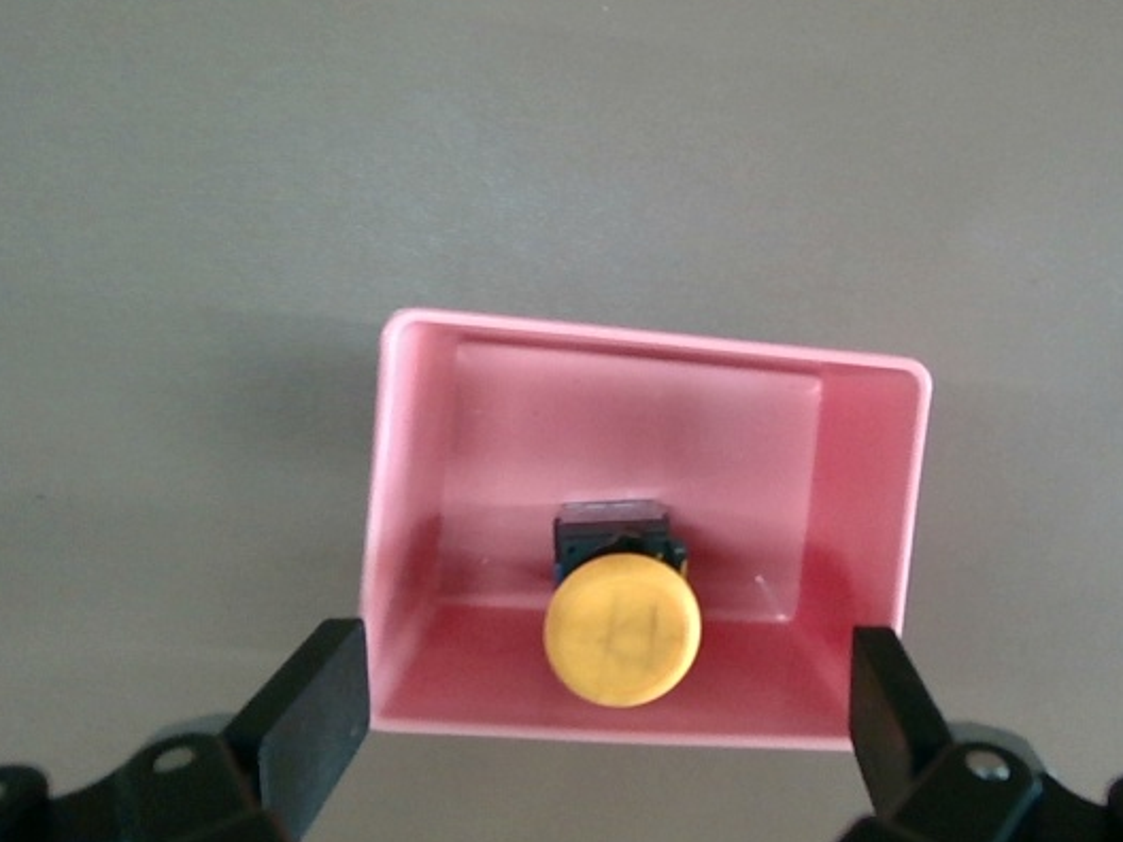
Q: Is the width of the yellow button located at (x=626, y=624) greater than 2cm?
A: yep
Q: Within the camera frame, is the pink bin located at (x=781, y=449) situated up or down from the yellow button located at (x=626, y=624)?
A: up
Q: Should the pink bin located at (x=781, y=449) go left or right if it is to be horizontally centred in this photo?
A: left
